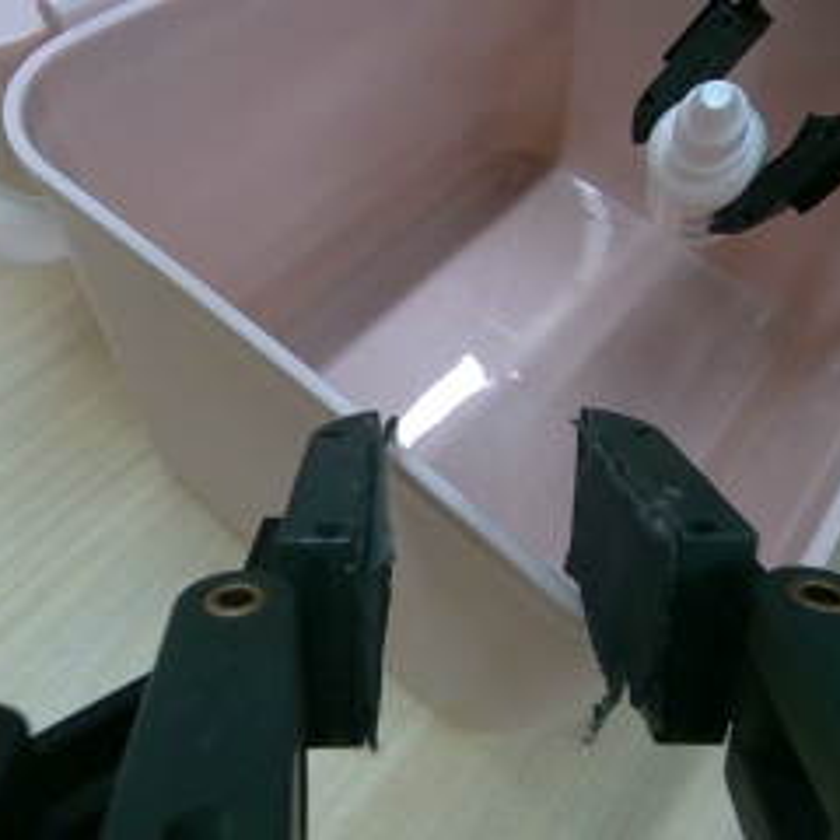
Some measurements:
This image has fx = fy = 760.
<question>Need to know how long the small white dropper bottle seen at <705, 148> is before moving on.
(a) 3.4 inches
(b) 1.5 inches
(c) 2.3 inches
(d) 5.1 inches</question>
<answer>(b)</answer>
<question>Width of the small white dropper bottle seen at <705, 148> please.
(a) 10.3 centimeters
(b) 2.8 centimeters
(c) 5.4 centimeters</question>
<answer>(b)</answer>
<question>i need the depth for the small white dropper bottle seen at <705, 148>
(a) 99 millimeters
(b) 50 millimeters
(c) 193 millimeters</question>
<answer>(c)</answer>
